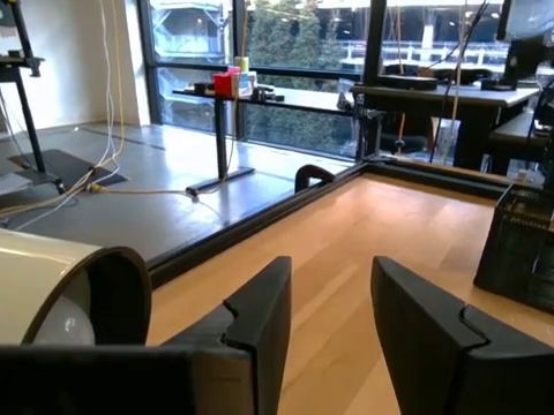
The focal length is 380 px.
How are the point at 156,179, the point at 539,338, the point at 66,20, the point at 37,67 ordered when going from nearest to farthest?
the point at 539,338 → the point at 37,67 → the point at 156,179 → the point at 66,20

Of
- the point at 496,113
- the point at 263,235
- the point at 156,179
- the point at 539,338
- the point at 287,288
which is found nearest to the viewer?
the point at 287,288

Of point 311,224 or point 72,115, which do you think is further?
point 72,115

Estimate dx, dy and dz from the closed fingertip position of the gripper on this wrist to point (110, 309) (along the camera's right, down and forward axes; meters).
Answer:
(-0.121, 0.045, 0.132)

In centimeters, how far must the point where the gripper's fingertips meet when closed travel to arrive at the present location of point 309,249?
38.8

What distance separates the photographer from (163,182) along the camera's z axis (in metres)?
3.136

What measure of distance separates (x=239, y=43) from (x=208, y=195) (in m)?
1.893

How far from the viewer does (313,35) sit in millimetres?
3468

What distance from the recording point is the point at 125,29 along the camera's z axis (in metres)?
4.431

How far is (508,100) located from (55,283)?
1.037 metres

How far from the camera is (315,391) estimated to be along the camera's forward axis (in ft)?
0.935

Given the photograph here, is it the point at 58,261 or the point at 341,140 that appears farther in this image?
the point at 341,140

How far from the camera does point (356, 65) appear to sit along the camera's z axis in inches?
131.94

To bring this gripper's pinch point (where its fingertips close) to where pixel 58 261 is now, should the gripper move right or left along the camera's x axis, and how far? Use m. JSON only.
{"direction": "left", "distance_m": 0.112}

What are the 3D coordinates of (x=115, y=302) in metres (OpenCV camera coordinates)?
(-0.101, 0.060, 0.240)

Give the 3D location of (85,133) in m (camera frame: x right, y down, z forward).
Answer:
(-2.269, -0.887, 4.567)

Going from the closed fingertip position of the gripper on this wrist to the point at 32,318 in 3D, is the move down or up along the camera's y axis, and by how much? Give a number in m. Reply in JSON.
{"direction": "down", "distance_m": 0.024}

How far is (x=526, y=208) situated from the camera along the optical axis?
1.297ft

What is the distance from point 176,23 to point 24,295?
488.5cm

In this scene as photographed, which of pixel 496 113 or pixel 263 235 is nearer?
pixel 263 235

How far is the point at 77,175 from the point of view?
321.5 centimetres

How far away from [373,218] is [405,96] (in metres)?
0.591

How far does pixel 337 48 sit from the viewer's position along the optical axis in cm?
339.4

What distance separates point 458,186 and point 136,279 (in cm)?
65.6

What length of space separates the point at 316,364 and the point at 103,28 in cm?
516.6

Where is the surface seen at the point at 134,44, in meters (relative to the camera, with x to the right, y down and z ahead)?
(-1.696, -1.952, 4.553)

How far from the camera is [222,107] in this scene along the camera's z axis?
9.612 ft
